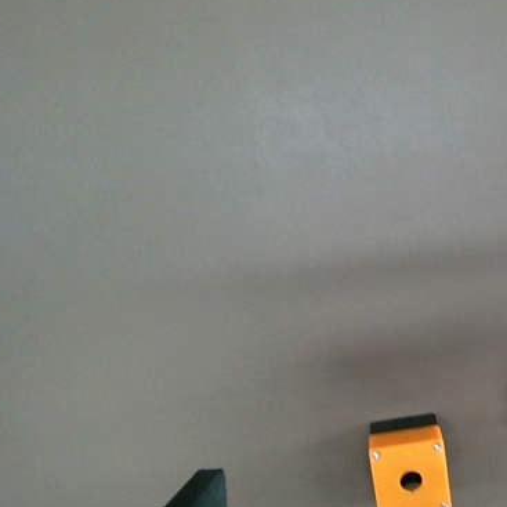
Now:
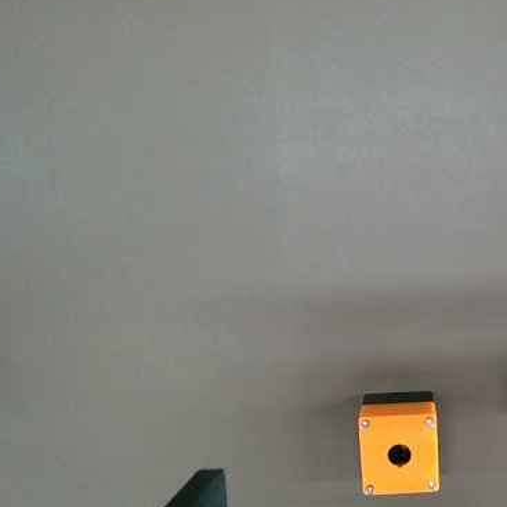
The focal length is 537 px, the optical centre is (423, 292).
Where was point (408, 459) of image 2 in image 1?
[419, 484]
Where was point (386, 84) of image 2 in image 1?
[365, 124]
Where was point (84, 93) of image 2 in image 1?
[63, 156]
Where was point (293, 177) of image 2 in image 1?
[282, 221]
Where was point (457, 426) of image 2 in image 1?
[462, 443]
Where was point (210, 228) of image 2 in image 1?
[204, 278]
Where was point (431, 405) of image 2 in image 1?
[437, 429]
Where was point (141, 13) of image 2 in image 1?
[113, 71]
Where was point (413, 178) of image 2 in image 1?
[400, 213]
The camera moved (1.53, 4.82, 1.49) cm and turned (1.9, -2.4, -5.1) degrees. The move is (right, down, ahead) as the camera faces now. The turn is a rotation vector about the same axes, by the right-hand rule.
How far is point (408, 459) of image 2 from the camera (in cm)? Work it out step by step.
Same point in image 1: (419, 484)
Lens distortion: small
With the camera's turn undone = (419, 484) rotated by (-1.9, 2.4, 5.1) degrees = (423, 504)
Disparity in y = 504 - 459 = 45 px
Pixels from centre = 504 - 292 = 212 px
Depth = (focal length × move down - pixels from centre × move ahead) / disparity = (537 × 4.82 - 212 × 1.49) / 45 = (2588.34 - 315.88) / 45 = 2272.46 / 45 = 50.5 cm
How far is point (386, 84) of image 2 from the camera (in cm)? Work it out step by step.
Same point in image 1: (365, 124)
Lens distortion: small
With the camera's turn undone = (365, 124) rotated by (-1.9, 2.4, 5.1) degrees = (402, 140)
Disparity in y = 140 - 84 = 56 px
Pixels from centre = 140 - 292 = -152 px
Depth = (focal length × move down - pixels from centre × move ahead) / disparity = (537 × 4.82 - (-152) × 1.49) / 56 = (2588.34 - (-226.48)) / 56 = 2814.82 / 56 = 50.3 cm
